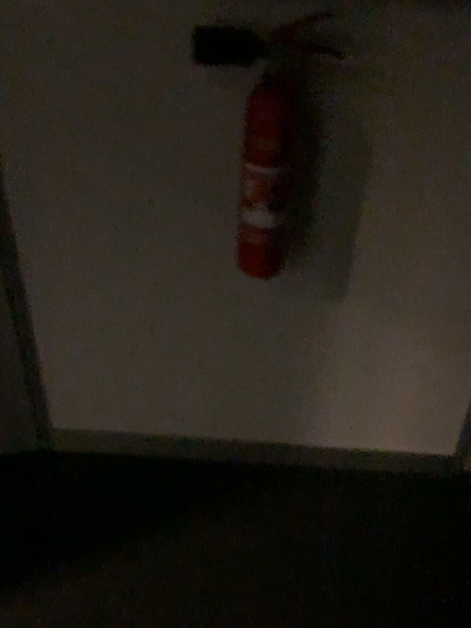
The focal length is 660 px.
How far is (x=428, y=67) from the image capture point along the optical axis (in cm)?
124

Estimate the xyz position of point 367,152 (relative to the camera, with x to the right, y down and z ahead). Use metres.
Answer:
(0.27, -0.33, 1.35)

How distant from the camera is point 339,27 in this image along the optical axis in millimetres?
1205

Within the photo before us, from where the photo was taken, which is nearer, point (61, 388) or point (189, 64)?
point (189, 64)

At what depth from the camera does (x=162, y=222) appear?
147cm

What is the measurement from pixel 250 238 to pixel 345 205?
0.73 feet

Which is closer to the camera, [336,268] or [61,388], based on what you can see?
[336,268]

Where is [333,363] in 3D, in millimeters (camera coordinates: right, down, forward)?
(250, 127, 1708)

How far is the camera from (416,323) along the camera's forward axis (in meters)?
1.62

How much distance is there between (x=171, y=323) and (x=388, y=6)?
0.87 meters

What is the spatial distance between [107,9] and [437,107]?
2.16ft

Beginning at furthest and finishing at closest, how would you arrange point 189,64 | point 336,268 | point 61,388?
point 61,388 → point 336,268 → point 189,64

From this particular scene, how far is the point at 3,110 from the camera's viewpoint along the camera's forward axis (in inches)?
51.8

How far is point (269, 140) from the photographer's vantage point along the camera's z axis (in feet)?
4.05

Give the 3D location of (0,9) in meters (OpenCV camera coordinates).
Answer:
(-0.44, -0.57, 1.20)

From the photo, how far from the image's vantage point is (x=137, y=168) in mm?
1388

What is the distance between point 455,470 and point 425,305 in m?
0.57

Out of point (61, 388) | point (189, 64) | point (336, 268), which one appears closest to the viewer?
point (189, 64)

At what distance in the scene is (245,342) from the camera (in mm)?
1674

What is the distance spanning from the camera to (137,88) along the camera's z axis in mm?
1282

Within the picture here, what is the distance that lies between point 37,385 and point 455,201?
1.15 meters

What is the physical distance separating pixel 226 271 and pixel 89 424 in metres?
0.65
